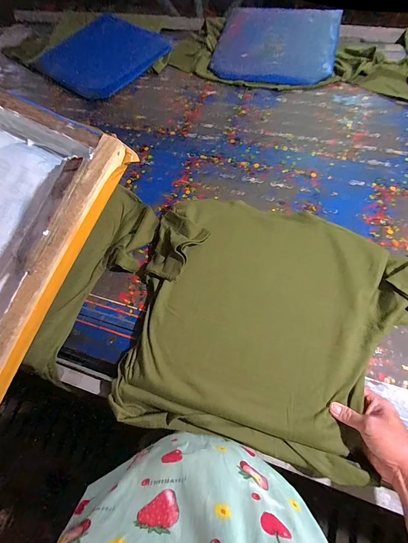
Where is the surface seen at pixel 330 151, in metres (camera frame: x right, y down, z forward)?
(0.337, -0.322, 0.716)

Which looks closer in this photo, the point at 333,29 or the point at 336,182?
the point at 336,182

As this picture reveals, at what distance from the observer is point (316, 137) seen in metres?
0.742

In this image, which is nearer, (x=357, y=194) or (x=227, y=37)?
(x=357, y=194)

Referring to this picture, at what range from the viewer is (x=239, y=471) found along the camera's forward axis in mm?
352

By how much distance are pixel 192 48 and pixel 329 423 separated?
118.0 cm

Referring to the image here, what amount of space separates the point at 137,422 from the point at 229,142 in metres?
0.720

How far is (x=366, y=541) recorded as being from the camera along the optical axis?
45.0 cm

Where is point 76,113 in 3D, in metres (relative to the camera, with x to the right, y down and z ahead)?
(-0.421, -0.522, 0.883)

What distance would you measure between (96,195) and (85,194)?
0.045 ft

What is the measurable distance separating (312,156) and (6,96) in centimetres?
66.0

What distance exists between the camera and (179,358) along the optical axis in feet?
1.691

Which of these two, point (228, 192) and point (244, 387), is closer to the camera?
point (244, 387)

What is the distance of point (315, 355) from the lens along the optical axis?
48.0 centimetres

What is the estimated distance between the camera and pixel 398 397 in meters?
0.471

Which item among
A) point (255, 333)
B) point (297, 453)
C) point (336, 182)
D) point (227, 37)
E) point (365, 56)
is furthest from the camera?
point (227, 37)

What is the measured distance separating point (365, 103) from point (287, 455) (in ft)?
3.045

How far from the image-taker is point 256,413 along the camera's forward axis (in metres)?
0.458

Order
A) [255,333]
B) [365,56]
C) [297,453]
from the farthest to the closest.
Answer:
[365,56] > [255,333] > [297,453]

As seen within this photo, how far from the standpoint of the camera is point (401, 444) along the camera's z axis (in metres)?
0.374

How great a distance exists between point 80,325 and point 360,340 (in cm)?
55.9

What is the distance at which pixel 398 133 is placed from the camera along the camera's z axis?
72.1 cm

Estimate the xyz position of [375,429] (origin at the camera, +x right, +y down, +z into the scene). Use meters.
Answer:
(0.248, 0.230, 0.388)
